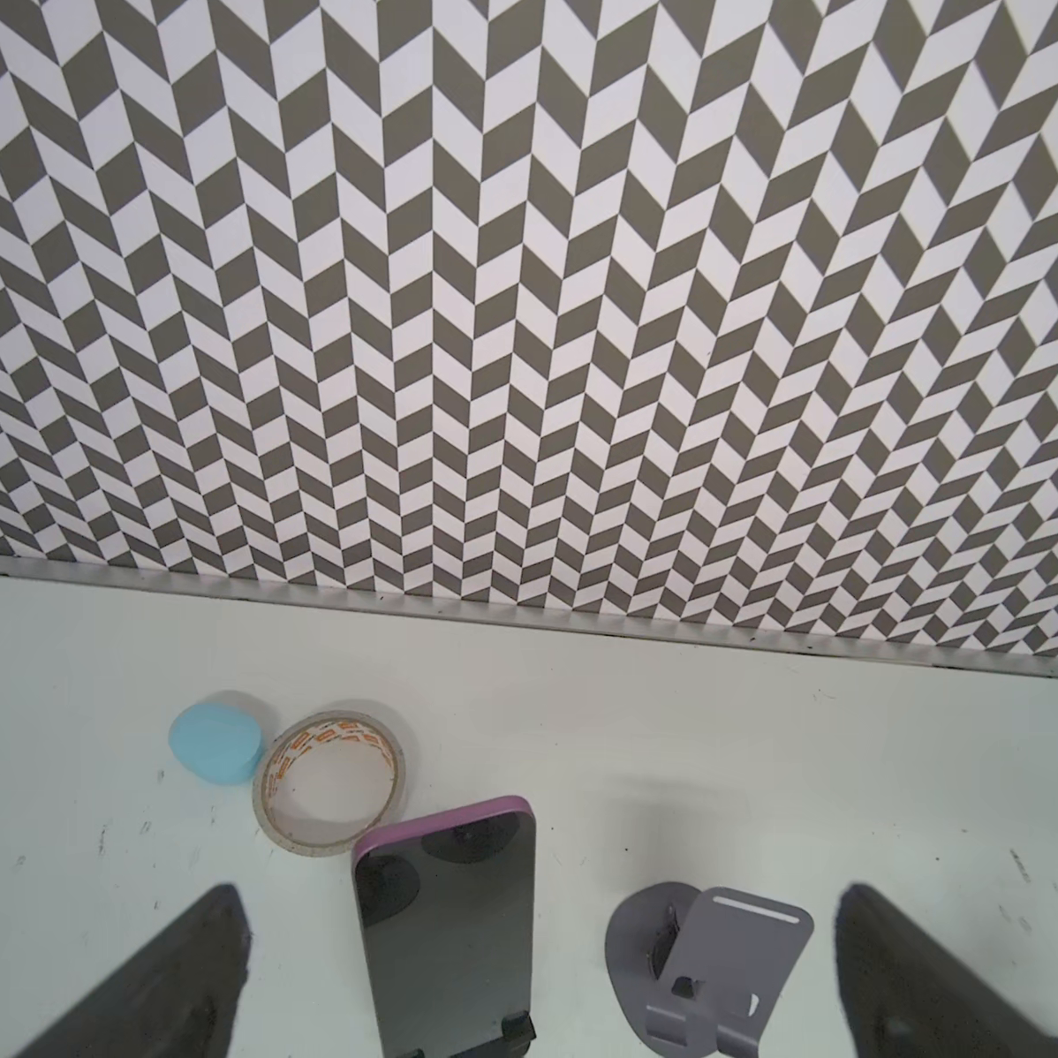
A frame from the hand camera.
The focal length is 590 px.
### What depth does the camera see the tape roll at in m?
0.397 m

### How long would a straight line from the tape roll near (331, 778) to the blue disc near (216, 736) be in m?
0.077 m

### Quick one: depth of the blue disc in m?
0.382 m

### The blue disc — real length in m?
0.063 m

